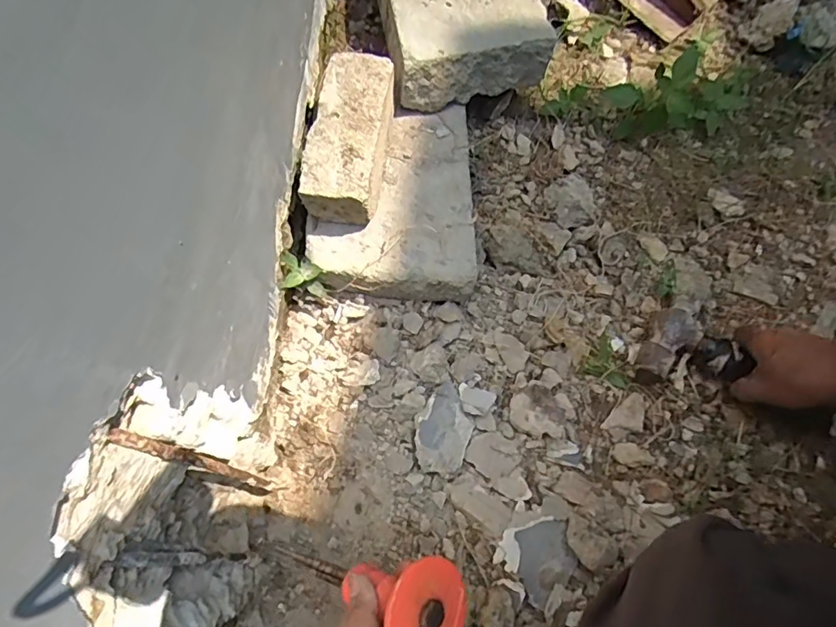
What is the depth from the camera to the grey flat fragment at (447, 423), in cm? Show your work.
Edge pixels: (452, 384), (422, 472)
True size parallel to the image plane ≈ 10.6 cm
Size in the image = √((452 - 422)² + (472 - 384)²) = 93 px
Focal length ≈ 540 px
Depth = focal length × true size / size in the image = 540 × 10.6 / 93 = 61.5 cm
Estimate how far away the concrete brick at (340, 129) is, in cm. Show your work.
Edge pixels: (362, 52), (331, 222)
True size parallel to the image plane ≈ 20.3 cm
Size in the image = √((362 - 331)² + (222 - 52)²) = 173 px
Depth = focal length × true size / size in the image = 540 × 20.3 / 173 = 63.4 cm
